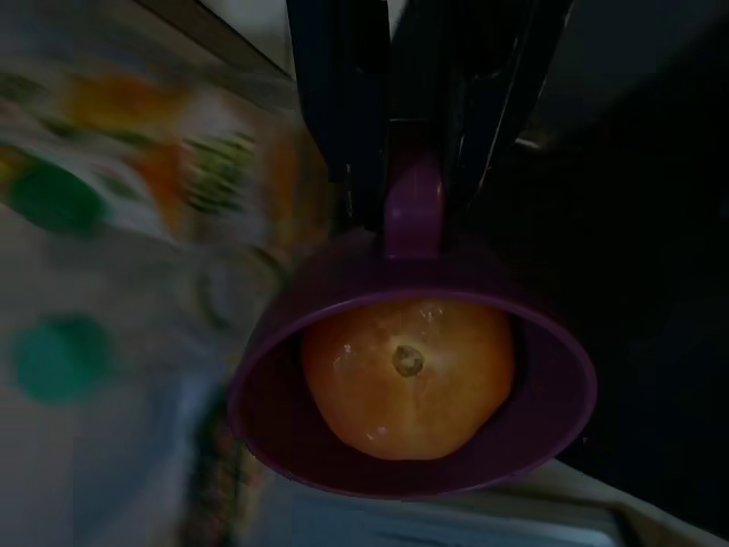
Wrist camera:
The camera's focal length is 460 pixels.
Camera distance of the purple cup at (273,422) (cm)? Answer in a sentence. The purple cup at (273,422) lies at roughly 13.4 cm from the camera.
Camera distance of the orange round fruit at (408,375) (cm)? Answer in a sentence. The orange round fruit at (408,375) lies at roughly 11.7 cm from the camera.
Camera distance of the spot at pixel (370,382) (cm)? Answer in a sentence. The spot at pixel (370,382) lies at roughly 12.0 cm from the camera.
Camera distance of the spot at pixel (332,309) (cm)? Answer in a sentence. The spot at pixel (332,309) lies at roughly 8.6 cm from the camera.
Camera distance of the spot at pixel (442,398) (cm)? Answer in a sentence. The spot at pixel (442,398) lies at roughly 12.0 cm from the camera.
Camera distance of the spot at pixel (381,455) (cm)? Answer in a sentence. The spot at pixel (381,455) lies at roughly 12.9 cm from the camera.
